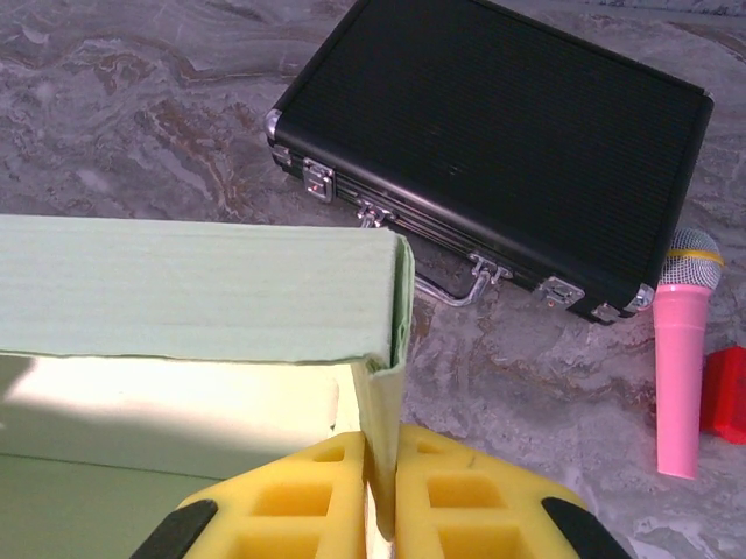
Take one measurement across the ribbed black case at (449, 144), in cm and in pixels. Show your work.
True size ≈ 29.4 cm
Edges: (293, 81), (674, 236)
Size in the image = √((674 − 293)² + (236 − 81)²) = 411 px
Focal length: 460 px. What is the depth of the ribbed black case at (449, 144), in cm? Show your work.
Distance from the camera = focal length × true size / size in the image = 460 × 29.4 / 411 = 32.9 cm
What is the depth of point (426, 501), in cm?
6.3
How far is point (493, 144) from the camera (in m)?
0.33
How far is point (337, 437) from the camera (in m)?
0.09
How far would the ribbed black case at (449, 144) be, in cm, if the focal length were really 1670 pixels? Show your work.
Distance from the camera = focal length × true size / size in the image = 1670 × 29.4 / 411 = 119.5 cm
